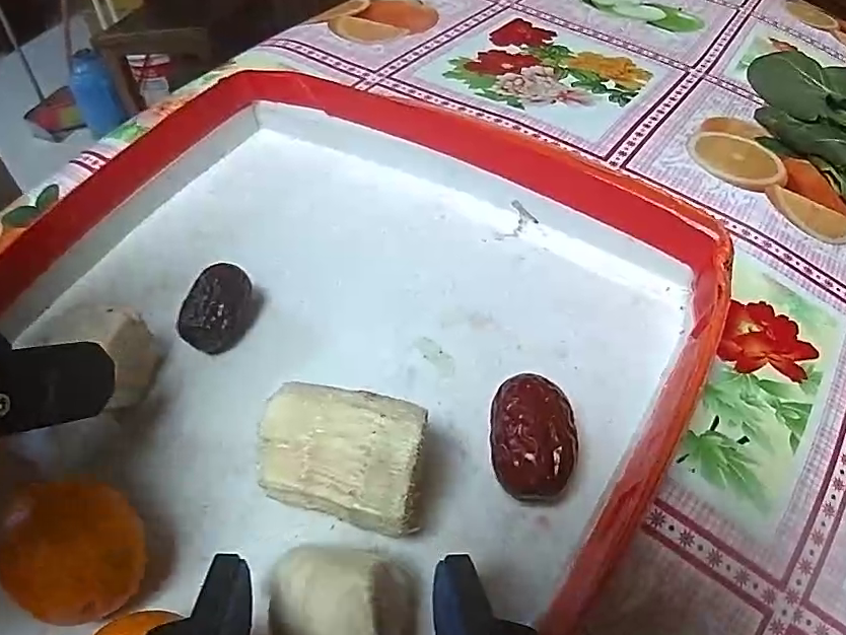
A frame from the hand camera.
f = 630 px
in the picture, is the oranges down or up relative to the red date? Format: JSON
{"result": "down"}
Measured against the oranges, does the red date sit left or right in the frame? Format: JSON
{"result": "right"}
